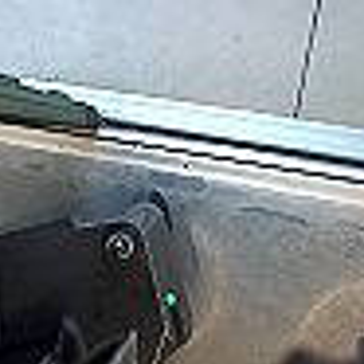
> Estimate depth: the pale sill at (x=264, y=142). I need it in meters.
0.939 m
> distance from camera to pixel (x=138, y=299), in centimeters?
76.3 cm
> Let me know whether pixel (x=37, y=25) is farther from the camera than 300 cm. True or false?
False
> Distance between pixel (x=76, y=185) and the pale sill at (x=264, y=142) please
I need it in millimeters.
553 mm
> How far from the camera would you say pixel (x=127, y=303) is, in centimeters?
77.1 cm
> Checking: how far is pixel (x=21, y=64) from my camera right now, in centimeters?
110.6 cm
